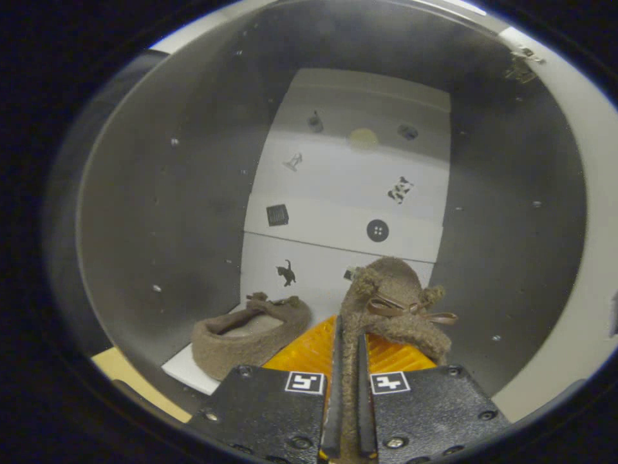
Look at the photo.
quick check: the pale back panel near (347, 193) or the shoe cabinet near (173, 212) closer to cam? The shoe cabinet is in front.
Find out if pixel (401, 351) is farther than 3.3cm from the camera yes
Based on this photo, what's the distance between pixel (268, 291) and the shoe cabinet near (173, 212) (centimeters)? Somewhere around 22.5cm.
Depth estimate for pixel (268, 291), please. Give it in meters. 0.344m, roughly.
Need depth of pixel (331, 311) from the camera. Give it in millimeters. It's about 330mm away.
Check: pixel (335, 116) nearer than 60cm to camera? yes
